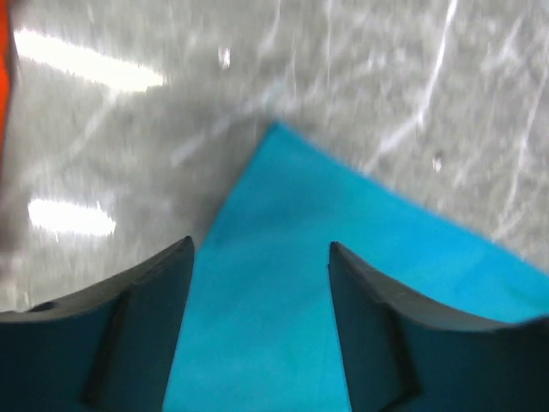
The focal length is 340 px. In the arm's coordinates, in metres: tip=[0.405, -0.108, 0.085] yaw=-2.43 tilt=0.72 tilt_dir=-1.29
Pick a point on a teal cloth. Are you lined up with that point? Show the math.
Teal cloth: at (258, 348)
Going straight down, the gripper lands at: (226, 210)
Offset right in the picture ~ 0.022 m
Offset up in the picture ~ -0.110 m
Picture right, in the arm's axes = (cos(yaw), sin(yaw)) = (cos(-2.43), sin(-2.43)) = (-0.757, -0.653)
Picture up, in the arm's axes = (-sin(yaw), cos(yaw)) = (0.653, -0.757)
Move = offset right * picture right + offset up * picture up = 0.022 * (-0.757, -0.653) + (-0.110) * (0.653, -0.757) = (-0.088, 0.069) m
Target = tip + move = (0.405, -0.108) + (-0.088, 0.069) = (0.317, -0.039) m
Distance to move = sqrt((-0.088)**2 + 0.069**2) = 0.112 m
Lined up (within 0.02 m)? 0.112 >= 0.02, so no
